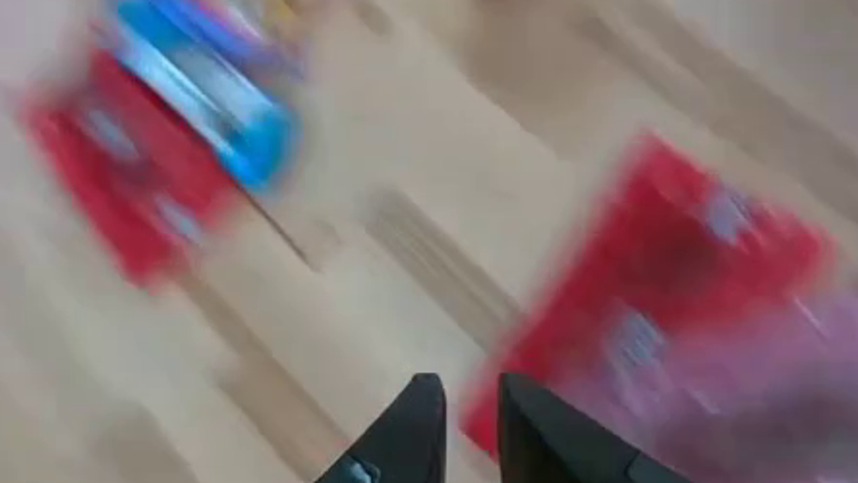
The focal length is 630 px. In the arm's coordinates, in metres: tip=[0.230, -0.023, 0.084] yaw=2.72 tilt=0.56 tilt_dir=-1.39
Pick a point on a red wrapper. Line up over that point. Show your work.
Red wrapper: at (677, 286)
Spot straight below the gripper: (560, 381)
Gap right in the image ≈ 0.036 m
Gap up in the image ≈ 0.029 m
Image right, in the arm's axes = (cos(yaw), sin(yaw)) = (cos(2.72), sin(2.72)) = (-0.912, 0.409)
Image up, in the arm's axes = (-sin(yaw), cos(yaw)) = (-0.409, -0.912)
Move = gap right · image right + gap up · image up = 0.036 · (-0.912, 0.409) + 0.029 · (-0.409, -0.912) = (-0.045, -0.012) m
New position = tip + move = (0.230, -0.023) + (-0.045, -0.012) = (0.185, -0.035) m
Length of the move = √((-0.045)² + (-0.012)²) = 0.047 m
Lined up already (within 0.02 m)? 0.047 ≥ 0.02, so no
